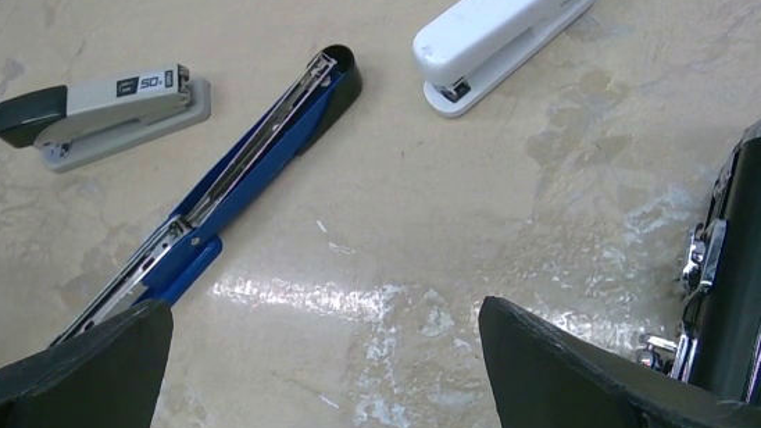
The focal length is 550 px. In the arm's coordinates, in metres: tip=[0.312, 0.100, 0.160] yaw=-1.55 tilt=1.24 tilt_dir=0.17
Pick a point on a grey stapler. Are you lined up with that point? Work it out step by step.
Grey stapler: at (84, 124)
Going straight down, the gripper lands at: (443, 367)
Gap right in the image ≈ -0.226 m
Gap up in the image ≈ 0.170 m
Image right, in the arm's axes = (cos(yaw), sin(yaw)) = (cos(-1.55), sin(-1.55)) = (0.021, -1.000)
Image up, in the arm's axes = (-sin(yaw), cos(yaw)) = (1.000, 0.021)
Move = gap right · image right + gap up · image up = -0.226 · (0.021, -1.000) + 0.170 · (1.000, 0.021) = (0.165, 0.230) m
Target = tip + move = (0.312, 0.100) + (0.165, 0.230) = (0.477, 0.330) m
Length of the move = √(0.165² + 0.230²) = 0.283 m
Lined up (within 0.02 m)? 0.283 ≥ 0.02, so no
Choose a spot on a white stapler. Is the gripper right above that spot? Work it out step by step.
White stapler: at (470, 49)
Going straight down, the gripper lands at: (443, 367)
Gap right in the image ≈ 0.035 m
Gap up in the image ≈ 0.143 m
Image right, in the arm's axes = (cos(yaw), sin(yaw)) = (cos(-1.55), sin(-1.55)) = (0.021, -1.000)
Image up, in the arm's axes = (-sin(yaw), cos(yaw)) = (1.000, 0.021)
Move = gap right · image right + gap up · image up = 0.035 · (0.021, -1.000) + 0.143 · (1.000, 0.021) = (0.144, -0.032) m
Target = tip + move = (0.312, 0.100) + (0.144, -0.032) = (0.456, 0.068) m
Length of the move = √(0.144² + (-0.032)²) = 0.148 m
Lined up (within 0.02 m)? 0.148 ≥ 0.02, so no
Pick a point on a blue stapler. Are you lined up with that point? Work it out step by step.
Blue stapler: at (179, 250)
Going straight down, the gripper lands at: (443, 367)
Gap right in the image ≈ -0.148 m
Gap up in the image ≈ 0.073 m
Image right, in the arm's axes = (cos(yaw), sin(yaw)) = (cos(-1.55), sin(-1.55)) = (0.021, -1.000)
Image up, in the arm's axes = (-sin(yaw), cos(yaw)) = (1.000, 0.021)
Move = gap right · image right + gap up · image up = -0.148 · (0.021, -1.000) + 0.073 · (1.000, 0.021) = (0.070, 0.150) m
Target = tip + move = (0.312, 0.100) + (0.070, 0.150) = (0.382, 0.250) m
Length of the move = √(0.070² + 0.150²) = 0.166 m
Lined up (within 0.02 m)? 0.166 ≥ 0.02, so no
